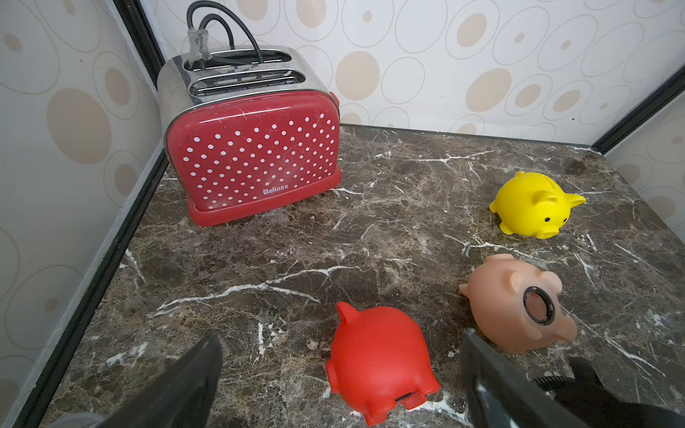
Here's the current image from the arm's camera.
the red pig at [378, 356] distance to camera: 9.8 in.
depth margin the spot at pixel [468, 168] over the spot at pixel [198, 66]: 9.6 in.
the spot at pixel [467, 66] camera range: 22.1 in.
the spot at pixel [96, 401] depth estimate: 10.9 in.
